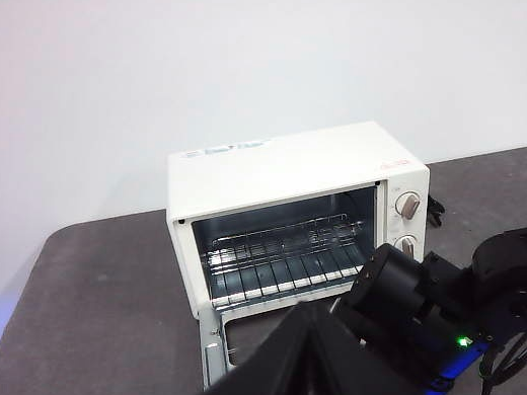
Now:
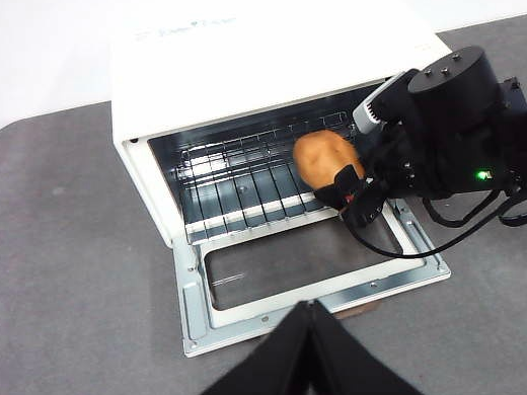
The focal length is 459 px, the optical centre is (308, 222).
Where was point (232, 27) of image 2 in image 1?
[260, 149]
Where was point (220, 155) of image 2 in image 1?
[244, 248]
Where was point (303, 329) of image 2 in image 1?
on the gripper
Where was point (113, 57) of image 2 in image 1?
[168, 167]
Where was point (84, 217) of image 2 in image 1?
[123, 298]
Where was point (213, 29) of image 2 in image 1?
[245, 150]
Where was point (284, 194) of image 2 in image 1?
[295, 277]
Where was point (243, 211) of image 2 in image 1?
[260, 288]
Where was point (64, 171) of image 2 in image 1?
[109, 263]
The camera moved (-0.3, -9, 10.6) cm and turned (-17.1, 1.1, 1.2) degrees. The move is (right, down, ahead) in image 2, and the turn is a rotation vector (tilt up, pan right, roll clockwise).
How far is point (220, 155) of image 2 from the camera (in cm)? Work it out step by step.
In image 1: (244, 248)
Lens distortion: small
With the camera's turn undone = (244, 248) rotated by (17.1, -1.1, -1.2) degrees = (232, 110)
Shift in y = 110 - 155 = -45 px
Pixels from centre = 110 - 222 = -112 px
Depth = (focal length * move down - pixels from centre * move ahead) / shift = (459 * (-9) - (-112) * 10.6) / (-45) = (-4131 - (-1187.2)) / (-45) = -2943.8 / (-45) = 65.4 cm
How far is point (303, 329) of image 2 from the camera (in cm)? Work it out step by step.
In image 1: it moves with the camera, so can't triangulate
Depth by eye ~ 10.8 cm
